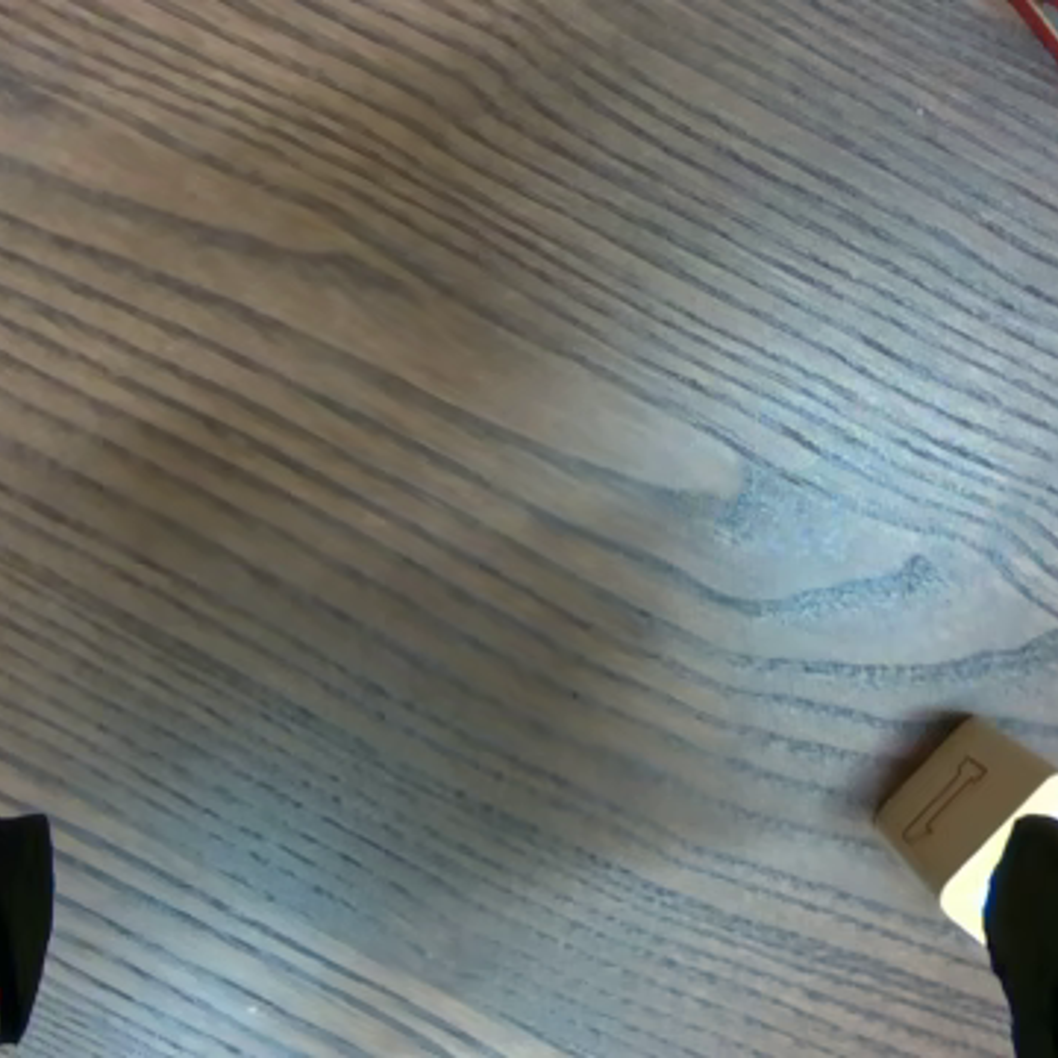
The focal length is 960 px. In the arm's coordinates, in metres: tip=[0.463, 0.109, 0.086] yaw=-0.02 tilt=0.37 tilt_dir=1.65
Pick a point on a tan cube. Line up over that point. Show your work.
Tan cube: at (974, 797)
Where the gripper would land: (495, 671)
Error right in the picture ≈ 0.082 m
Error up in the picture ≈ -0.017 m
Picture right, in the arm's axes = (cos(yaw), sin(yaw)) = (cos(-0.02), sin(-0.02)) = (1.000, -0.020)
Picture up, in the arm's axes = (-sin(yaw), cos(yaw)) = (0.020, 1.000)
Move = error right * picture right + error up * picture up = 0.082 * (1.000, -0.020) + (-0.017) * (0.020, 1.000) = (0.082, -0.019) m
Target = tip + move = (0.463, 0.109) + (0.082, -0.019) = (0.545, 0.090) m
Distance to move = sqrt(0.082^2 + (-0.019)^2) = 0.084 m
Lined up to begin with (within 0.02 m)? 0.084 >= 0.02, so no
